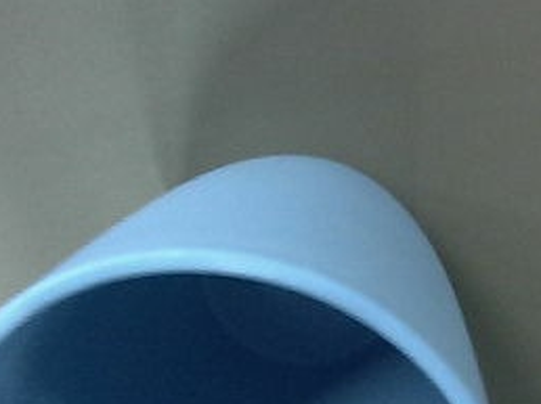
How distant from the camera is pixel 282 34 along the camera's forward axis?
8.36 inches

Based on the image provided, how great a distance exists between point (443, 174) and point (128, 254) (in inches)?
4.06

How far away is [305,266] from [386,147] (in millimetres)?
98

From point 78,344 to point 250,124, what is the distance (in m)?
0.07

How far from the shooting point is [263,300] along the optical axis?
22.9 centimetres

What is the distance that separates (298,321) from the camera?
0.23 m

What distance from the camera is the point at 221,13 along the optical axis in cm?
21.3

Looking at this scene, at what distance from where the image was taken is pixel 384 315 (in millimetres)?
120

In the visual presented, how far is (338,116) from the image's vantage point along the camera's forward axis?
217 mm

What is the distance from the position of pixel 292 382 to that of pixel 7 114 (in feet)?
0.29

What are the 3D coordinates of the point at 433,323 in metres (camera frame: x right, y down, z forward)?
(0.022, 0.017, 0.133)

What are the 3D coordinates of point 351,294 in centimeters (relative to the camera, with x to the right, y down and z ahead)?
(1.0, 1.2, 12.2)

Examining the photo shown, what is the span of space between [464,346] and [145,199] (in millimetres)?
102

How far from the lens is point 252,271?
0.12 m

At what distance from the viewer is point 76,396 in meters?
0.17

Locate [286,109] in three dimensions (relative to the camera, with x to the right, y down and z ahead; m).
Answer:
(0.004, -0.020, 0.217)

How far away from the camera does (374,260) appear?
0.472 feet
